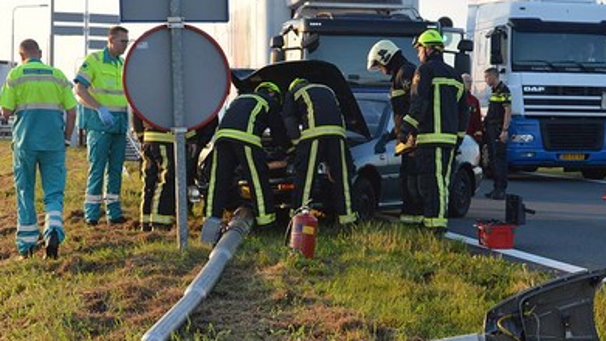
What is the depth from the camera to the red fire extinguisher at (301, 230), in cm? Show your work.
Opposite edges: (307, 207), (302, 257)
True span parallel to the image plane: about 37.8 cm
Span in pixels = sqrt((307 - 302)^2 + (257 - 207)^2) = 50 px
Focal length: about 1120 px
Distance = focal length * true span / span in pixels = 1120 * 37.8 / 50 = 846.7 cm
